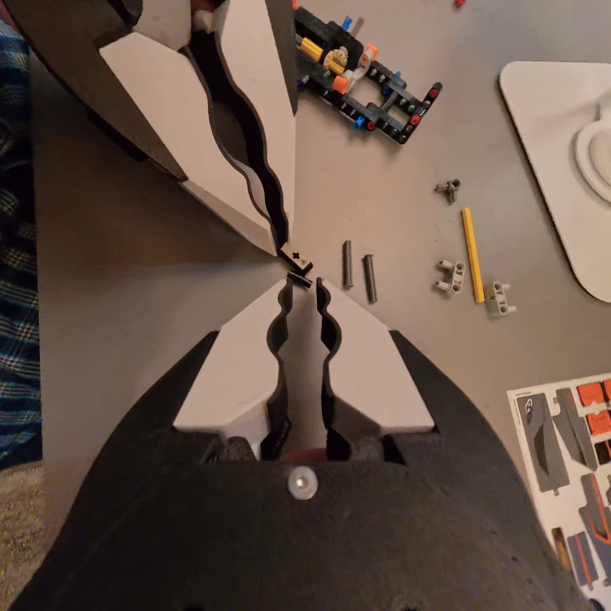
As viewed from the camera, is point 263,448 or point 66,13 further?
point 263,448

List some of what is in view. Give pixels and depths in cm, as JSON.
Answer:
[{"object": "sticker sheet", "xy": [568, 463], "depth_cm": 16.7}, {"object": "small black pin", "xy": [299, 279], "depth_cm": 15.9}]

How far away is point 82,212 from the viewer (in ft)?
0.483

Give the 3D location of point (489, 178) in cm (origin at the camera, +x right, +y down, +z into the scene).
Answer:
(14.8, -10.2, 20.6)

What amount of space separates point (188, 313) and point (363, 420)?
0.386 feet

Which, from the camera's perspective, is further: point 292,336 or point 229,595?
point 292,336

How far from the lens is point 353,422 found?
2.71 inches

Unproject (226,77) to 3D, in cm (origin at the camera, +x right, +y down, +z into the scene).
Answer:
(-3.1, -8.9, 10.0)

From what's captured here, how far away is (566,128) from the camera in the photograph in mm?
228

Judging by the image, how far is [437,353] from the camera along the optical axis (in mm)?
168

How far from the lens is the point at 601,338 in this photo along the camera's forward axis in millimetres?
192

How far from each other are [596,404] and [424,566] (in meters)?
0.234

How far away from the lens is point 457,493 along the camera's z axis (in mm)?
51

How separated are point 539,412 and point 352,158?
0.713 ft

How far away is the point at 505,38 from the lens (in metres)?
0.244

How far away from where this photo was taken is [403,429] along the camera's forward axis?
0.207ft

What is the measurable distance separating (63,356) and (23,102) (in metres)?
0.160

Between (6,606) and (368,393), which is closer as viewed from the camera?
(368,393)
